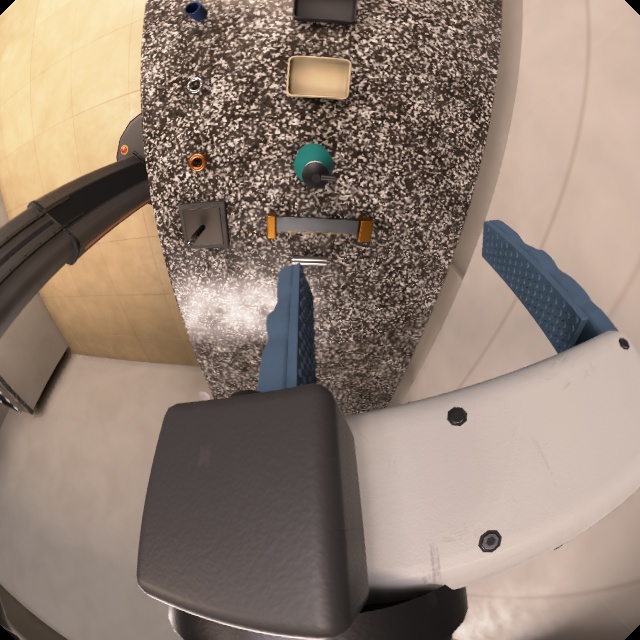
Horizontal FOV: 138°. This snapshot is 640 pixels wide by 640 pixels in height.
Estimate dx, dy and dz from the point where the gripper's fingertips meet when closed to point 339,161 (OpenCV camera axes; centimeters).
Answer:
(4.1, -26.2, 28.2)

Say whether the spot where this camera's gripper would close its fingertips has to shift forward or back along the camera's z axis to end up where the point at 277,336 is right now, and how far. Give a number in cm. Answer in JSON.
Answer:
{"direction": "back", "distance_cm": 4.1}

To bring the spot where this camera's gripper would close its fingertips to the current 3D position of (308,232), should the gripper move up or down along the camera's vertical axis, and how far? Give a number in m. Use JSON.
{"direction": "up", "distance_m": 0.149}

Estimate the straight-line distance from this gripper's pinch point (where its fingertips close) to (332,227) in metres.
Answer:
0.394

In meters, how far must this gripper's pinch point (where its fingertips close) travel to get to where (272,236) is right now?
0.383

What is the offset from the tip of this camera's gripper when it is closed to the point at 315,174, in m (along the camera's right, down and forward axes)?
(0.001, -0.140, 0.130)

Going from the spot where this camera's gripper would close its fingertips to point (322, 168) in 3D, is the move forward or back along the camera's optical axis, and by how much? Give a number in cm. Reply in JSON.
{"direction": "forward", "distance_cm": 13.5}

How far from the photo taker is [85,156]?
929mm

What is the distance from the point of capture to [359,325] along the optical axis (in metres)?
0.686

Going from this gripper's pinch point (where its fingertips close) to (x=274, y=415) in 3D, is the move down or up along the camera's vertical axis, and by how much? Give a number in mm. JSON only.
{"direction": "down", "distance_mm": 34}

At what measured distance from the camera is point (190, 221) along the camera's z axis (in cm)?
45.6

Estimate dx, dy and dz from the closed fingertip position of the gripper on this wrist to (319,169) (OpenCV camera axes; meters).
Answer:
(0.005, -0.150, 0.134)

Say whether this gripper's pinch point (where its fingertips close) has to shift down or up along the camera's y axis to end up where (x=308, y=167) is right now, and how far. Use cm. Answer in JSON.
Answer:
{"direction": "up", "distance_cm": 15.3}

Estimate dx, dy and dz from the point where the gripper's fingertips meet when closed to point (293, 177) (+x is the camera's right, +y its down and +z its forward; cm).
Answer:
(-4.2, -23.7, 29.9)

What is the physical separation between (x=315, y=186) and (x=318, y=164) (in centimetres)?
2.7

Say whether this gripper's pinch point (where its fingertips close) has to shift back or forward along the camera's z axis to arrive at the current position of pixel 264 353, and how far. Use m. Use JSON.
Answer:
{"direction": "back", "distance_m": 0.046}

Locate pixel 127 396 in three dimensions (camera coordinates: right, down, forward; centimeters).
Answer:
(-168.9, 67.1, 184.5)

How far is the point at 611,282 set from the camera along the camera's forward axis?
0.199 m

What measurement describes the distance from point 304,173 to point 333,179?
3.5 cm

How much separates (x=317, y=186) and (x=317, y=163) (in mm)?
28
